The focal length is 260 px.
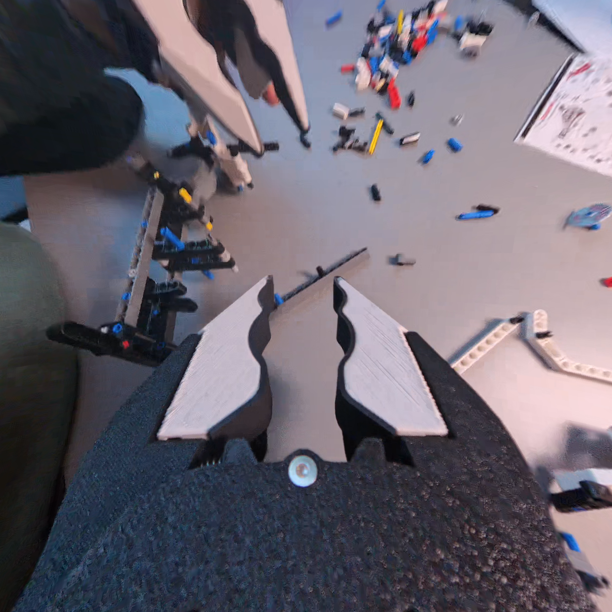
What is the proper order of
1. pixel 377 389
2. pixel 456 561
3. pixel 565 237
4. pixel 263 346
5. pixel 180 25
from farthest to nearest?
pixel 565 237 > pixel 180 25 > pixel 263 346 > pixel 377 389 > pixel 456 561

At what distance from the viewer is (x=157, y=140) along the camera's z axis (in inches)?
10.93

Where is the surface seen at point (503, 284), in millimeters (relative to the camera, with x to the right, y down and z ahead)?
(153, -17, 199)

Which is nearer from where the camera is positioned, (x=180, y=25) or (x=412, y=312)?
(x=180, y=25)

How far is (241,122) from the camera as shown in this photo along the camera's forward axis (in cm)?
14.2

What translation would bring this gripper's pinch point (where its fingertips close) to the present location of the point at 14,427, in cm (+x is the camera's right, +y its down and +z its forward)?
(-18.7, 9.2, 1.2)

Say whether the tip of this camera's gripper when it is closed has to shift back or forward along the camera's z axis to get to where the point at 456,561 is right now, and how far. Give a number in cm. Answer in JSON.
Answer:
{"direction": "back", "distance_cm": 11.2}

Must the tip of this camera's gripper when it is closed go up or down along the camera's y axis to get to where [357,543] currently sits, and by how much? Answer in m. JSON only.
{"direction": "down", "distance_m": 0.054}

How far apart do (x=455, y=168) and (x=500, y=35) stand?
0.196 metres

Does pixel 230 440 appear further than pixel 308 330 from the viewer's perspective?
No

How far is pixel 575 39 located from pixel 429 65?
5.83 inches

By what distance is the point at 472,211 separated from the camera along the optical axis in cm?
22.1

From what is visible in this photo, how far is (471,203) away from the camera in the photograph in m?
0.223

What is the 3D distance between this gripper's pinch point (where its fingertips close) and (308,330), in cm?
5.9

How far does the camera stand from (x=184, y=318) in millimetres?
212

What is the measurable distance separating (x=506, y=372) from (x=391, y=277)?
103 mm

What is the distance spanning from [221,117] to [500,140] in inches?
10.03

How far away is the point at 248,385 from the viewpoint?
74 mm

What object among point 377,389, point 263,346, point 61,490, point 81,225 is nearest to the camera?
point 377,389

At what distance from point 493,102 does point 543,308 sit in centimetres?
21.5

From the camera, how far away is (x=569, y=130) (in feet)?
0.772

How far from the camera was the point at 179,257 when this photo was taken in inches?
6.84

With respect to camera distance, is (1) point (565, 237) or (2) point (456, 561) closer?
(2) point (456, 561)

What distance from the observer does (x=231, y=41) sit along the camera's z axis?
16.6cm

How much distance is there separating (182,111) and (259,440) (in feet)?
1.142

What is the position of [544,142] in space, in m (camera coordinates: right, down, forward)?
(0.218, -0.149, 0.234)

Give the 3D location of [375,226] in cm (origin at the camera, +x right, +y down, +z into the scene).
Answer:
(6.0, -7.0, 22.4)
